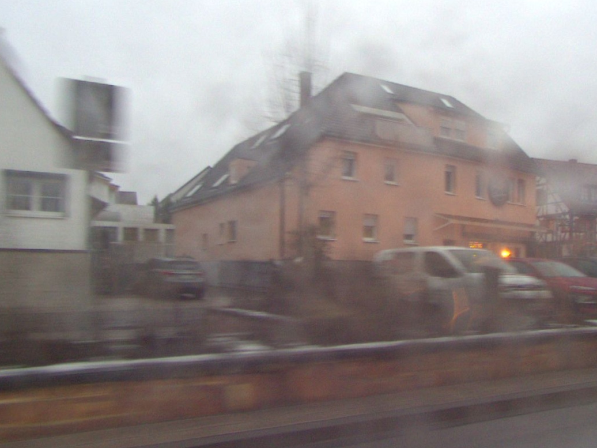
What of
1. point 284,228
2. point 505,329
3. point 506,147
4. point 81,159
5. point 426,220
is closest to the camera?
point 81,159

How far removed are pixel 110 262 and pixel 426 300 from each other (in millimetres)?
4530

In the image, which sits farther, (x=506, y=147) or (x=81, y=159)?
(x=506, y=147)

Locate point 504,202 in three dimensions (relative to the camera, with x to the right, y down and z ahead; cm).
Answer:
(1149, -116, 3111)

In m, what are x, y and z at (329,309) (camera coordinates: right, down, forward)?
(0.35, 0.92, 6.26)

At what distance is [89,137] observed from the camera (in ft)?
21.2

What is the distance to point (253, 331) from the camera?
6.17m

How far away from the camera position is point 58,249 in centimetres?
1768

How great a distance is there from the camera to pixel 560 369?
268 inches

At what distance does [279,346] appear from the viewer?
5515 mm

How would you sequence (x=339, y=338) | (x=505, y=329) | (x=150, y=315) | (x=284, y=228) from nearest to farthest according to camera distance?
(x=150, y=315) → (x=339, y=338) → (x=505, y=329) → (x=284, y=228)

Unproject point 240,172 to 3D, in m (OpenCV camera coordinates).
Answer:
(-2.96, -2.53, 29.55)

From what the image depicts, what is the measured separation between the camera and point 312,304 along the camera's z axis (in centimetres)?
651

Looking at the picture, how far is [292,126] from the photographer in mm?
11650

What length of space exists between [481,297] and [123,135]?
518 centimetres

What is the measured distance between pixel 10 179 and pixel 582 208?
43896 mm

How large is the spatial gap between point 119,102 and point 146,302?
2627 mm

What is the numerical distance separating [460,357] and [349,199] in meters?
19.4

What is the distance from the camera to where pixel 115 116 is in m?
6.63

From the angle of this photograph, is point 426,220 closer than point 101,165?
No

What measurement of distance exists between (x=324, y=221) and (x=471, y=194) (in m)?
10.6

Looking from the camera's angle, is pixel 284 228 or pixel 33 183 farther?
pixel 284 228

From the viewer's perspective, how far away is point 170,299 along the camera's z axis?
5675 mm
